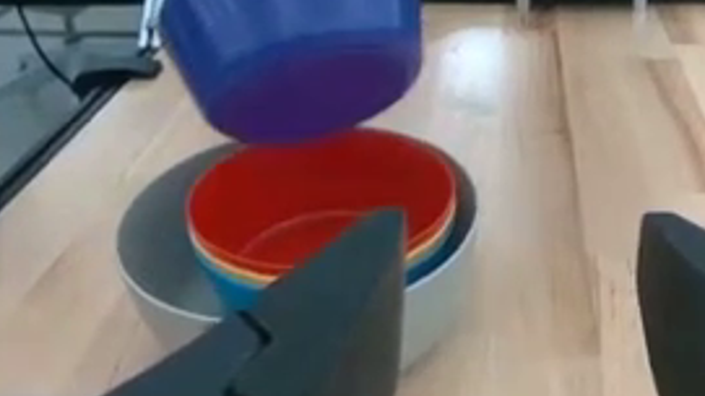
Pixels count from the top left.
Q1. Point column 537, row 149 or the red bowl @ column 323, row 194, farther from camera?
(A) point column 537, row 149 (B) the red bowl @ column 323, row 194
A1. (A)

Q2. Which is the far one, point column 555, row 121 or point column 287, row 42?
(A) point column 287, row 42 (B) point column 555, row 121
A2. (B)

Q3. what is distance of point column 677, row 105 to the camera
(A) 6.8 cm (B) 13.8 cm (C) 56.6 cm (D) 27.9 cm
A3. (C)

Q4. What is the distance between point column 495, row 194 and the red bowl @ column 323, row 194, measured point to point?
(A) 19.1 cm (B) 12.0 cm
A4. (B)

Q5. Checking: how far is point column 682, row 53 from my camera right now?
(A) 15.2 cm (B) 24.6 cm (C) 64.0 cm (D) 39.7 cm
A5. (C)

